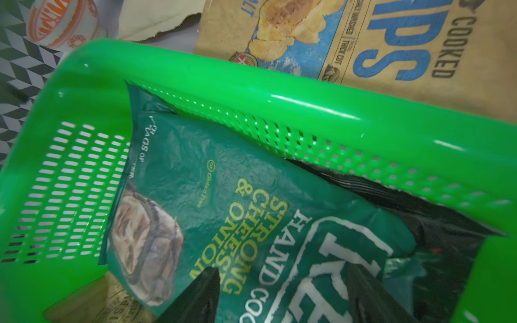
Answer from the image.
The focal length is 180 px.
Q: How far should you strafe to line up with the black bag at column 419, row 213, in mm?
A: 84mm right.
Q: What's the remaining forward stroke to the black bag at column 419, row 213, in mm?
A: Approx. 20mm.
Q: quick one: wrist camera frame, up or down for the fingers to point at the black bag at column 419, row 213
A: Up.
